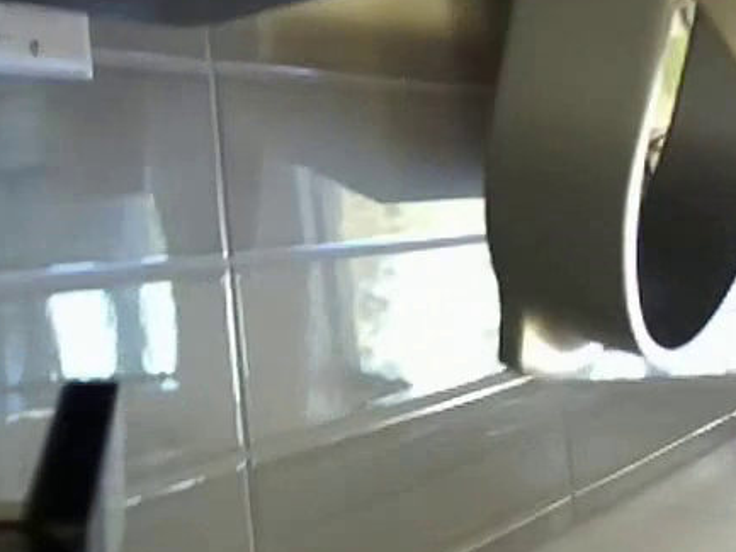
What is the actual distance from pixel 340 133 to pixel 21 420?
0.292m

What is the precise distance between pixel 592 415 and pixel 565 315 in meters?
0.804

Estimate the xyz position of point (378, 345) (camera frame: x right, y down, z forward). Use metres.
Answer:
(0.005, 0.044, 0.784)

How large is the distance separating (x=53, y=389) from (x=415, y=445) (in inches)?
12.92

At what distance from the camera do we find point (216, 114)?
0.647 metres

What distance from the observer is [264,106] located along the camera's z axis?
0.681 meters

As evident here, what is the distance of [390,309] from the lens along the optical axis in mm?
796

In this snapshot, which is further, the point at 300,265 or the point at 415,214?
the point at 415,214

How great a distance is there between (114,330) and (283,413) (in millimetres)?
145

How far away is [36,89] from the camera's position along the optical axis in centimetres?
54.2

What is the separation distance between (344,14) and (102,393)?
2.043 feet

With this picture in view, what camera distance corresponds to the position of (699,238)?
1.100 ft

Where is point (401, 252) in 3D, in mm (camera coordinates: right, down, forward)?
(20, -15, 806)

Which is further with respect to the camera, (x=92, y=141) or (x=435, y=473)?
(x=435, y=473)

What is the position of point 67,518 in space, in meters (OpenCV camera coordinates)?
(-0.030, 0.025, 0.123)

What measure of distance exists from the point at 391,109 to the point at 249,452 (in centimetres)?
24.6

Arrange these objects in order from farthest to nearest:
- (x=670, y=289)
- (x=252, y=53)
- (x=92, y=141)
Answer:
(x=252, y=53)
(x=92, y=141)
(x=670, y=289)

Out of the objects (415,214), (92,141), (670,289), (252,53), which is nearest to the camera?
(670,289)

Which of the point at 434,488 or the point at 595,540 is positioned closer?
the point at 434,488

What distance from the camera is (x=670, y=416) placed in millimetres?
1223

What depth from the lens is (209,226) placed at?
2.107 ft

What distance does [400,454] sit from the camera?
2.643ft

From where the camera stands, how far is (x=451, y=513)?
0.863 meters
